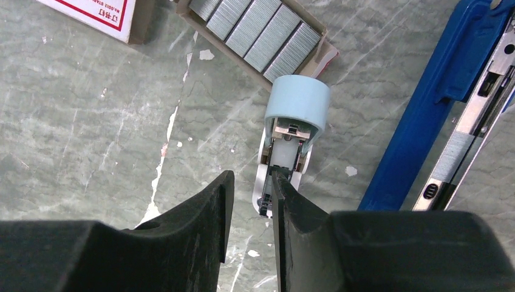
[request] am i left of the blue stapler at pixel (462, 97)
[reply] yes
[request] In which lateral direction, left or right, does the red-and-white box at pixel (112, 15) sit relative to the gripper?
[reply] left
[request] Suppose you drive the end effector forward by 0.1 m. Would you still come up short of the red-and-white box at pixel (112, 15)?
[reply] no
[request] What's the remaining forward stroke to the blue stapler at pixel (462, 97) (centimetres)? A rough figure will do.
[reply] about 1 cm
